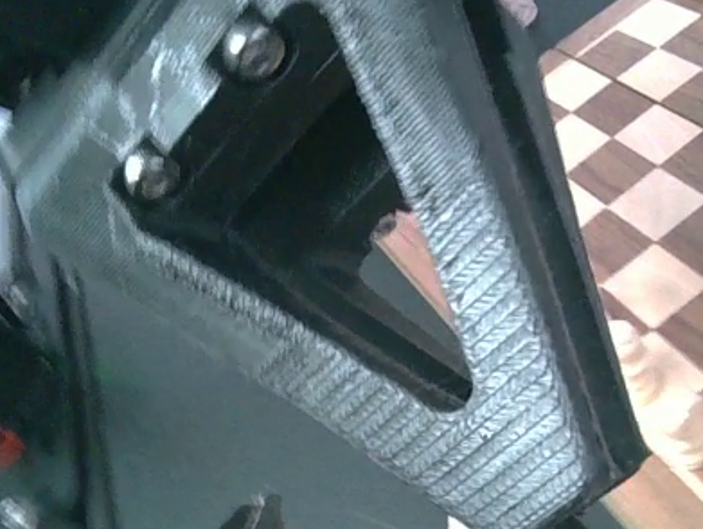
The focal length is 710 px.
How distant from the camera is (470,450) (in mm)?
76

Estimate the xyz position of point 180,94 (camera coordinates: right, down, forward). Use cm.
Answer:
(-2.1, -2.1, 8.8)

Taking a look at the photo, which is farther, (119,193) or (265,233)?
(265,233)

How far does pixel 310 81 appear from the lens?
0.296 ft

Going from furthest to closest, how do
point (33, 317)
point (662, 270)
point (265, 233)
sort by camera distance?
1. point (33, 317)
2. point (662, 270)
3. point (265, 233)

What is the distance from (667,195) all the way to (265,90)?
25.8cm

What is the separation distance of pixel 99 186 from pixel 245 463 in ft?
0.90

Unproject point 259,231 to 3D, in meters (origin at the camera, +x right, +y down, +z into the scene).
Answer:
(-0.014, -0.005, 0.112)

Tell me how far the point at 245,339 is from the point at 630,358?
0.18 m

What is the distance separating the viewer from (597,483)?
7.1cm

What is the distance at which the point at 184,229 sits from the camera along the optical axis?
0.316 feet

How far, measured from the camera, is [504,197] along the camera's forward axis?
2.96 inches

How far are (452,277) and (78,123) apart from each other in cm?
5.2

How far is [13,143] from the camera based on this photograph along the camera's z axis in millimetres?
99

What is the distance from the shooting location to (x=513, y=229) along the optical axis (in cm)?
7.4

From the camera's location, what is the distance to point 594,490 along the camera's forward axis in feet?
0.23

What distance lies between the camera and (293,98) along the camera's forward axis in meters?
0.09

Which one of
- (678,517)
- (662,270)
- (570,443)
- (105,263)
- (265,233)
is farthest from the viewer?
(662,270)

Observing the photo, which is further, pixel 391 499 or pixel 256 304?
pixel 391 499

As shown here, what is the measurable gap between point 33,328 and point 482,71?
0.45 meters

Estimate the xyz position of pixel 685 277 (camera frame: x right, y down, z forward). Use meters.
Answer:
(0.133, 0.005, 0.273)

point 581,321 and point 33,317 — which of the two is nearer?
point 581,321
